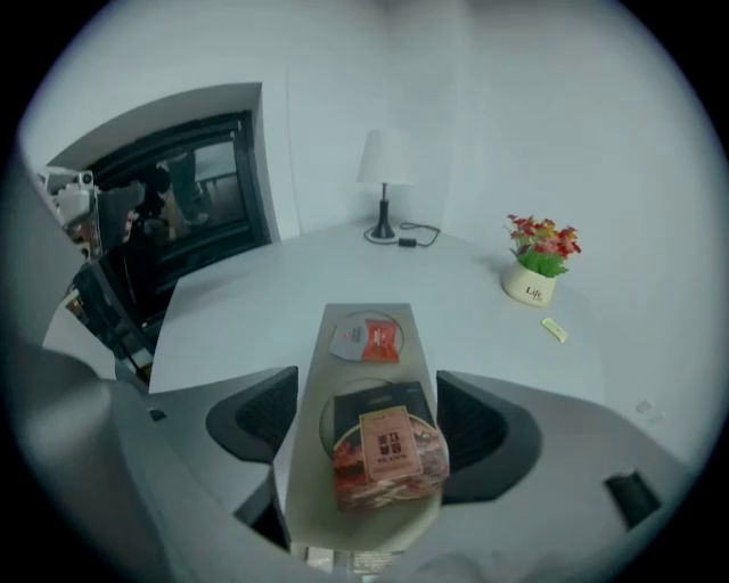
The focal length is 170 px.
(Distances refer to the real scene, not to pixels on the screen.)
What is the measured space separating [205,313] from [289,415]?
416mm

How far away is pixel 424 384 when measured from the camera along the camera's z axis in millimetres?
139

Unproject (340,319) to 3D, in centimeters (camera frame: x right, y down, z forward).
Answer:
(-3.1, 3.9, 21.0)

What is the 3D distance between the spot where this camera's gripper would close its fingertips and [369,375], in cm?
5.3

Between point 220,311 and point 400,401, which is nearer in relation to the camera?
point 400,401

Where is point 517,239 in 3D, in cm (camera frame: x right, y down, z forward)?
(37.0, -11.8, 32.7)

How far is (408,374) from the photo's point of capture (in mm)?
149

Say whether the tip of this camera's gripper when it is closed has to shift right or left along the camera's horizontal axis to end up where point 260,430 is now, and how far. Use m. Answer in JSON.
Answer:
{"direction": "left", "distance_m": 0.032}

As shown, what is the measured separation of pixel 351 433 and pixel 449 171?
0.844 m

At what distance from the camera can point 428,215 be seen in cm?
74.7

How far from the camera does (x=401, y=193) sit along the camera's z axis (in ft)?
2.653

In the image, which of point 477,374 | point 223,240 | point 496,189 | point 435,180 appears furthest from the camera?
point 223,240

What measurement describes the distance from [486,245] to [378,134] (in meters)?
0.575

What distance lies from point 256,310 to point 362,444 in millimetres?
327

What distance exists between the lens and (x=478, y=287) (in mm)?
376

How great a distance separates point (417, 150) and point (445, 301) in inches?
28.54

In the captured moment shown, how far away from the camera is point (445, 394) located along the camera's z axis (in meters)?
0.072

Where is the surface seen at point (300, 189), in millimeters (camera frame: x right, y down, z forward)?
(-271, -413, 637)

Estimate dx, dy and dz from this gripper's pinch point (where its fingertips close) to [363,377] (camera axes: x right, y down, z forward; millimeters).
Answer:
(6, 30, 42)

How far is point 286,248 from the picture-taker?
1.931ft

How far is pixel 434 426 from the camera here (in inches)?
4.25

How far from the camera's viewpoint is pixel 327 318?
0.694ft

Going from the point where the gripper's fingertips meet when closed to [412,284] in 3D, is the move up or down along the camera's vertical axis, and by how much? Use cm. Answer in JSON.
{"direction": "up", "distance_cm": 6.3}

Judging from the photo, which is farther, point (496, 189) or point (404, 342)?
point (496, 189)

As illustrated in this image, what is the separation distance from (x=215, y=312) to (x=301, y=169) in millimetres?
613

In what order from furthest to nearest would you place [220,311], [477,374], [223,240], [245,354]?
[223,240] > [220,311] > [245,354] > [477,374]

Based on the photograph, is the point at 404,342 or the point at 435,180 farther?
the point at 435,180
